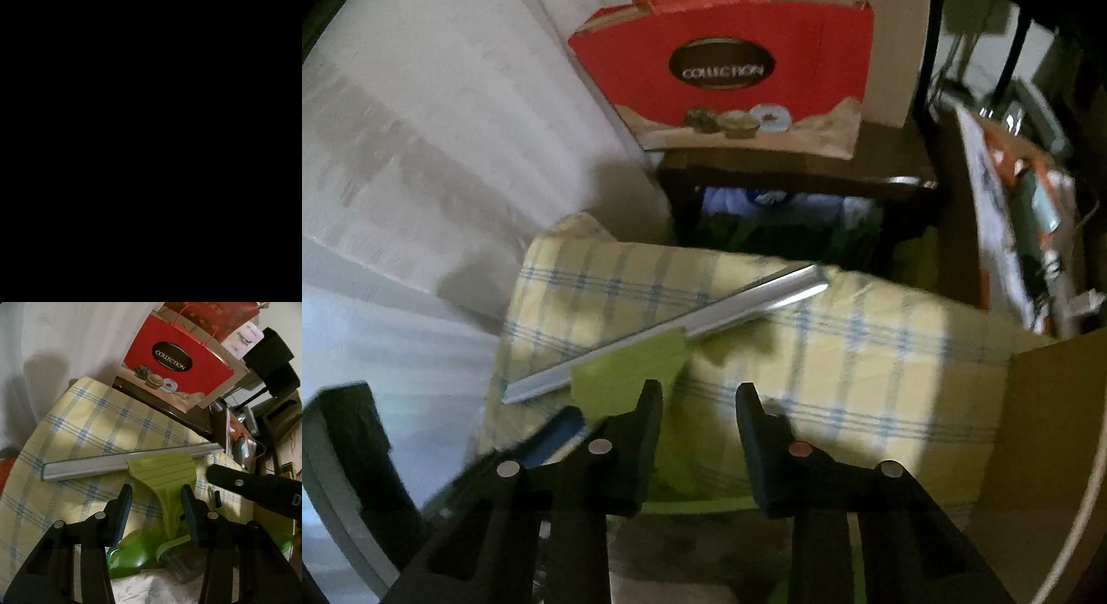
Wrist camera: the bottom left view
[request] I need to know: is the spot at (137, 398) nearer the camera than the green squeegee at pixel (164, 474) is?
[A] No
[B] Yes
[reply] [A] No
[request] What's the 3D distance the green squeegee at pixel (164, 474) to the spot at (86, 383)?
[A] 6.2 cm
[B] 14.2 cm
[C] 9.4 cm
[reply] [B] 14.2 cm
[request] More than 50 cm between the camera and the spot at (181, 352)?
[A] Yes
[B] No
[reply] [B] No
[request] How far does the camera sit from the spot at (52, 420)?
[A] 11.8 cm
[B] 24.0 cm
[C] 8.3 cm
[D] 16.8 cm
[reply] [A] 11.8 cm
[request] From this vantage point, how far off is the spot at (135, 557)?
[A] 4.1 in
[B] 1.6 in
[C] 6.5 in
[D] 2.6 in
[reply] [A] 4.1 in
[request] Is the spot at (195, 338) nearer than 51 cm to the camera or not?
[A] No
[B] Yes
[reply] [B] Yes
